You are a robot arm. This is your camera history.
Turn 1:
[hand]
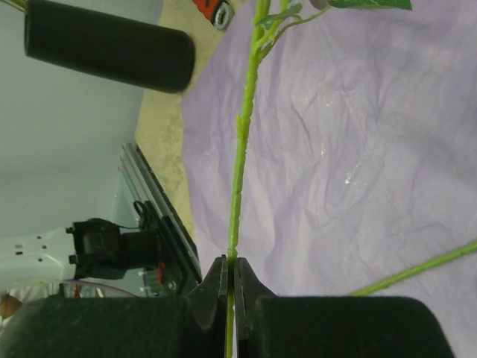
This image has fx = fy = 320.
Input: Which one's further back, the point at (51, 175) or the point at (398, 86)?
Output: The point at (51, 175).
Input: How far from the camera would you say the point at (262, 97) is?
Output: That's 350 millimetres.
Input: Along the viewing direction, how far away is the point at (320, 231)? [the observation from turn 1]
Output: 290 millimetres, roughly.
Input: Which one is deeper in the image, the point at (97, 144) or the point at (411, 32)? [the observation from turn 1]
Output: Farther: the point at (97, 144)
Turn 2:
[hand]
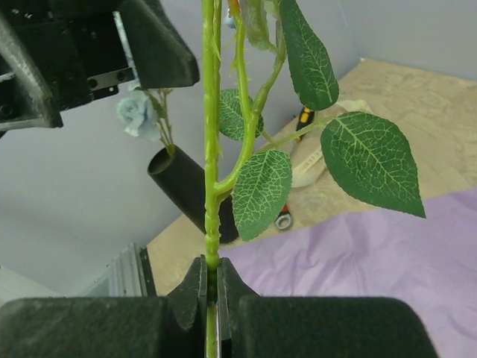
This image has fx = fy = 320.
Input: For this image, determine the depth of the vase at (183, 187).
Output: It's roughly 553 millimetres from the lens.
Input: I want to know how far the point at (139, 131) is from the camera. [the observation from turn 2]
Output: Looks like 462 millimetres.
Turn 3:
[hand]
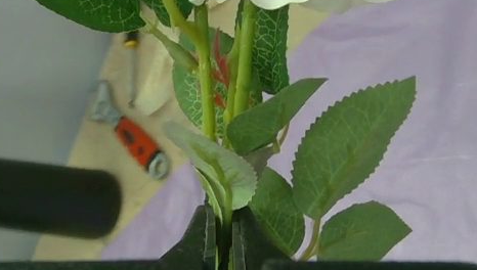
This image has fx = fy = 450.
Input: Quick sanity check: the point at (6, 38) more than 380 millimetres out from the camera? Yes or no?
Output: yes
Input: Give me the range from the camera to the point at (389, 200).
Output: Approximately 364 millimetres.
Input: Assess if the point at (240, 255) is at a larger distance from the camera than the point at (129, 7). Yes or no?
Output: no
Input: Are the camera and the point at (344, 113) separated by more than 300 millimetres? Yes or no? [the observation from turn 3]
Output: no
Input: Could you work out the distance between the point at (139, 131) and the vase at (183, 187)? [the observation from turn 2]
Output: I get 132 millimetres.
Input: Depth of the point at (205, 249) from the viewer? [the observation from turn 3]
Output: Roughly 100 millimetres.
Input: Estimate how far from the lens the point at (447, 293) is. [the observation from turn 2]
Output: Its depth is about 392 millimetres.
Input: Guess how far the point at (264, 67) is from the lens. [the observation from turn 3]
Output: The point at (264, 67) sits about 142 millimetres away.
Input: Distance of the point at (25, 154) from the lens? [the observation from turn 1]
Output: About 660 millimetres.
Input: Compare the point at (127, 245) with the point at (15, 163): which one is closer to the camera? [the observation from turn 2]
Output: The point at (15, 163) is closest.
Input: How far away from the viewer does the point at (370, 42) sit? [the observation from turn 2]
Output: Looks like 740 millimetres.
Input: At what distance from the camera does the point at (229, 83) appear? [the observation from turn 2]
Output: Depth: 725 millimetres.
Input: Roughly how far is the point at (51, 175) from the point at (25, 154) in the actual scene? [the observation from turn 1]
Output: Roughly 68 millimetres in a straight line.
